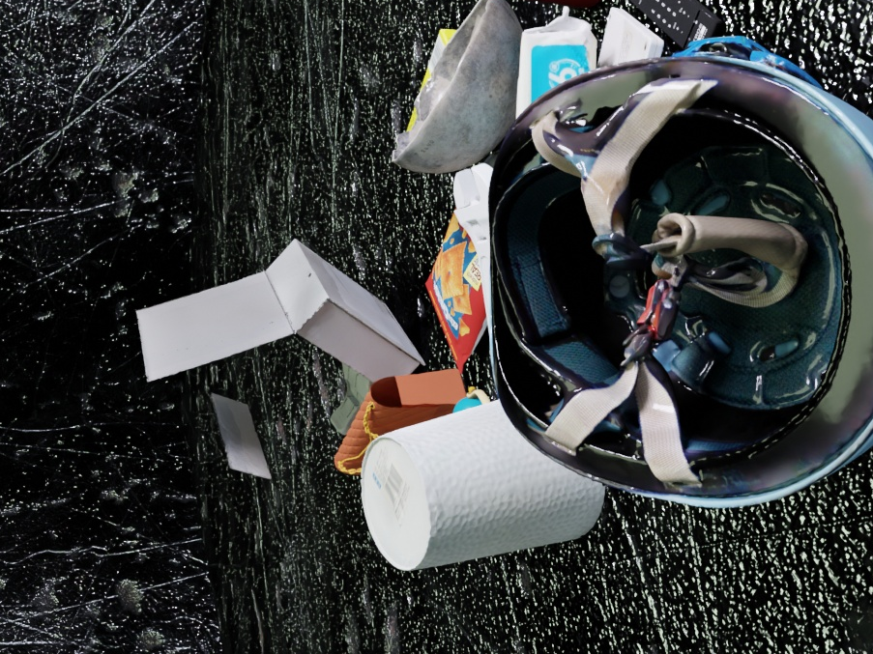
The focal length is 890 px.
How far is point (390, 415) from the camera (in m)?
0.974
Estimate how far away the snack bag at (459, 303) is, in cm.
91.1
